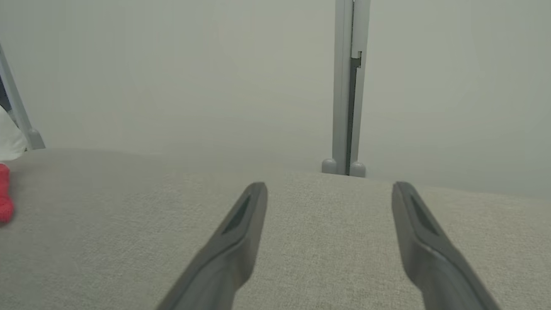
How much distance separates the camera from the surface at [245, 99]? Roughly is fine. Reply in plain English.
The surface at [245, 99] has a depth from the camera of 79 cm.

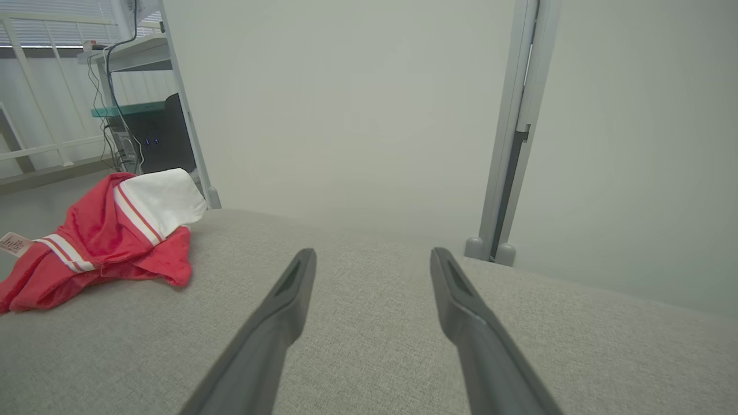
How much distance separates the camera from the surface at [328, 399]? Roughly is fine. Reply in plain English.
The surface at [328, 399] has a depth from the camera of 20 cm.

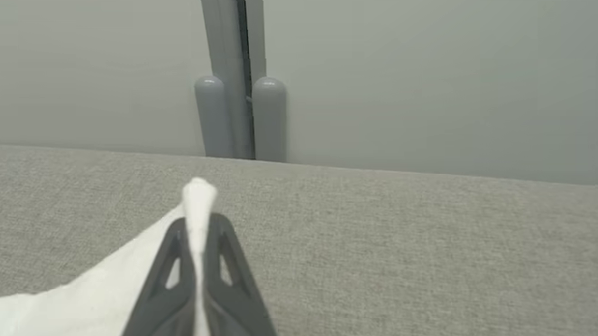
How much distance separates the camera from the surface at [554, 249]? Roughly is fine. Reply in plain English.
The surface at [554, 249] has a depth from the camera of 21 cm.

